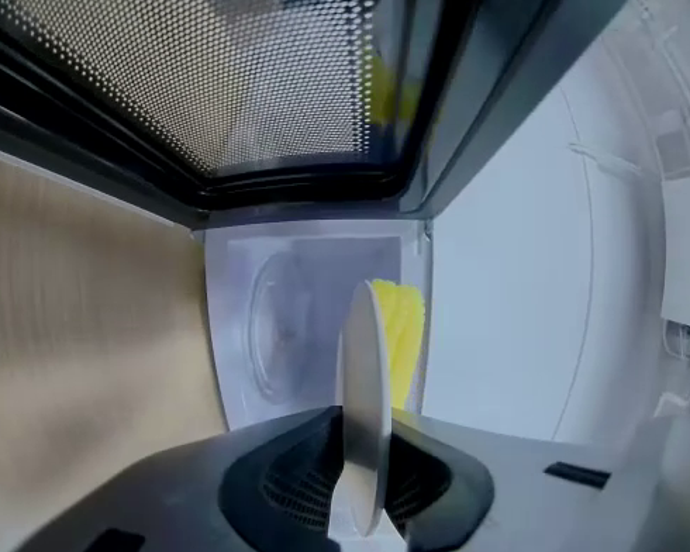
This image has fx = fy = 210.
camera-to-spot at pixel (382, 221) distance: 18.2 cm
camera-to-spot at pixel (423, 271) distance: 18.3 cm
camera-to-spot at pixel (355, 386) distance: 8.9 cm
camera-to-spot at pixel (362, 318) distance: 9.5 cm
